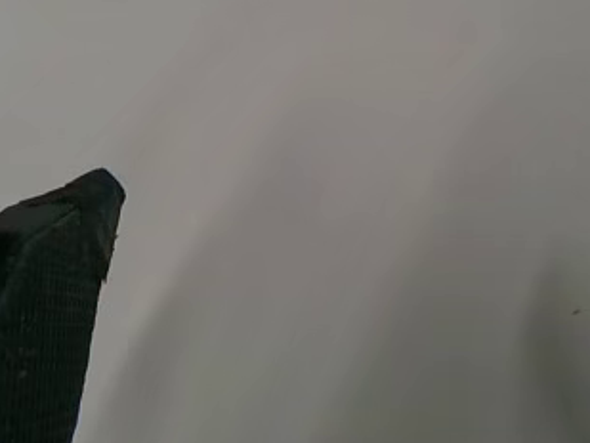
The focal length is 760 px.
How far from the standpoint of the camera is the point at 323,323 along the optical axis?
0.152m

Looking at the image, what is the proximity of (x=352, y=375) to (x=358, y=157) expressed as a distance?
0.047 m

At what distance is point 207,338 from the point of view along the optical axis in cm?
15.3

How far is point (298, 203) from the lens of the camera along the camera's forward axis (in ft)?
0.533

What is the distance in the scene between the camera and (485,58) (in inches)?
6.63

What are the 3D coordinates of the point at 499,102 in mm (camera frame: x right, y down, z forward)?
(45, -26, 163)

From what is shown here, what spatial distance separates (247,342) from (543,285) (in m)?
0.058

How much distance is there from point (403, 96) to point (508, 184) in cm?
3.1

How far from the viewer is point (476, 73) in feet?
0.549

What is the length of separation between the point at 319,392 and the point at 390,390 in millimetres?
13

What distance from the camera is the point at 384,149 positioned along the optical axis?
0.538ft

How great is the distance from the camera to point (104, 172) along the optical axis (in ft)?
0.343

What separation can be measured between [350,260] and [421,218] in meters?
0.017

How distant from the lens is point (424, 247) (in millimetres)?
154

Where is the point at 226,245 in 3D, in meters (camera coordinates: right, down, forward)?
(-0.014, 0.005, 0.161)

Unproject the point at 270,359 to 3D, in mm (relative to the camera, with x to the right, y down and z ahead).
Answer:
(-5, 27, 150)

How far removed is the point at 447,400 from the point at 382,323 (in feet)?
0.062

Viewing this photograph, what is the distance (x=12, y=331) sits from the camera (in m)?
0.071
